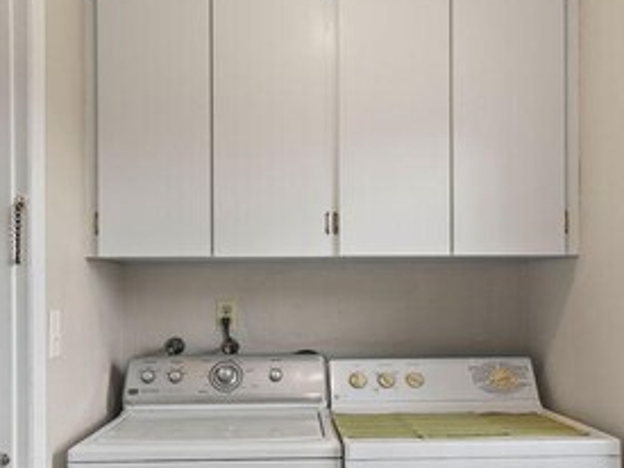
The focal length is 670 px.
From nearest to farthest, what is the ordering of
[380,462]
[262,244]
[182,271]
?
[380,462] → [262,244] → [182,271]

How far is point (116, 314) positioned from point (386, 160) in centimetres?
104

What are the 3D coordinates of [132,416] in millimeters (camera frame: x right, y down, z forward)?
(-561, 575, 2039)

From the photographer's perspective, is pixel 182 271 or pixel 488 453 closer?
pixel 488 453

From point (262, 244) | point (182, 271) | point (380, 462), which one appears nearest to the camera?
point (380, 462)

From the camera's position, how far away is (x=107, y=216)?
1.97 meters

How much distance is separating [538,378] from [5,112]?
5.92ft

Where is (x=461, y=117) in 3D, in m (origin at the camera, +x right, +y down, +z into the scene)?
(0.44, -0.34, 2.04)

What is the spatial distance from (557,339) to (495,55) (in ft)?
2.95

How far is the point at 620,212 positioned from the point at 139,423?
1.47m

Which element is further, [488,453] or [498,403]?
[498,403]

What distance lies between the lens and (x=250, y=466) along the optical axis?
161 centimetres

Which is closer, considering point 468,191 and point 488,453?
point 488,453

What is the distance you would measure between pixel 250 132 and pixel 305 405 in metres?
0.87

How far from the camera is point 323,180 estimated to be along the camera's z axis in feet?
6.64

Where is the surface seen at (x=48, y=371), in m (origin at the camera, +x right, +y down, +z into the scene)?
(-0.64, 0.33, 1.58)

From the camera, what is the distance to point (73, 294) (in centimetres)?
181

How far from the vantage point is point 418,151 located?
2.04m

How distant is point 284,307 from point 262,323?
100 mm

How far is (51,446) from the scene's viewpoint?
62.3 inches

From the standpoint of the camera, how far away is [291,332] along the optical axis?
7.83 feet

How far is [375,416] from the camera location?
2074 mm

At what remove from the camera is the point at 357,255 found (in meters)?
2.02
